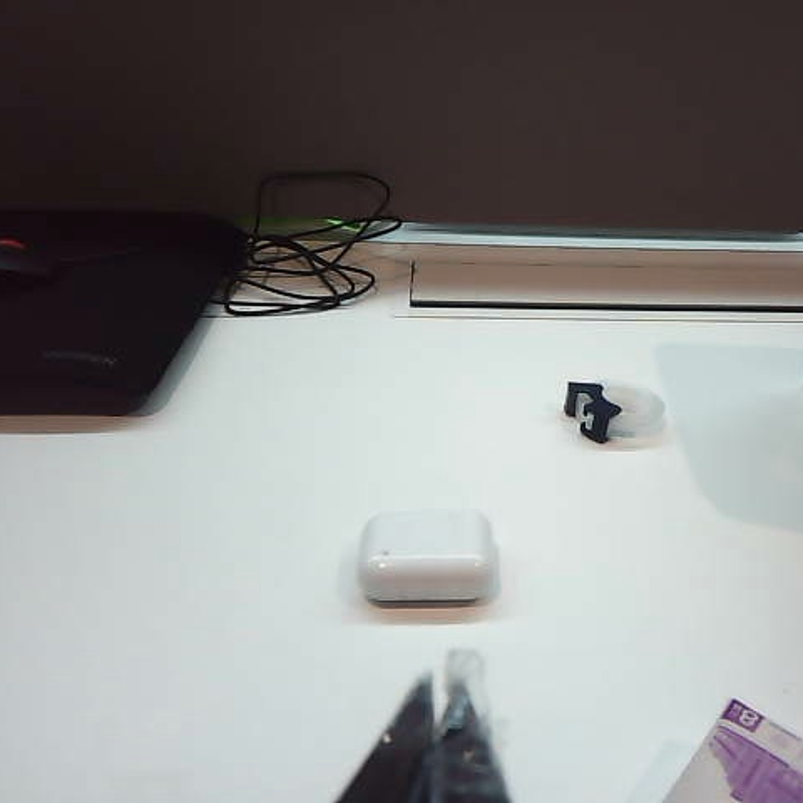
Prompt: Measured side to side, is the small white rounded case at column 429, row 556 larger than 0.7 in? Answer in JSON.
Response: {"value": true}

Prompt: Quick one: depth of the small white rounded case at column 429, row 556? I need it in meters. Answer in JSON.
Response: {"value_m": 0.305}

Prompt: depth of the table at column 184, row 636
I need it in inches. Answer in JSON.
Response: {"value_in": 11.2}

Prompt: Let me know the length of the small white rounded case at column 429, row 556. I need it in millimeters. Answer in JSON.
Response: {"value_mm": 56}

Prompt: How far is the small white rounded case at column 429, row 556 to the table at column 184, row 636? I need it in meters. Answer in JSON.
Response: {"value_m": 0.094}

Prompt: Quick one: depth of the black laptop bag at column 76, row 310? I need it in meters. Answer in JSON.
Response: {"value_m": 0.465}

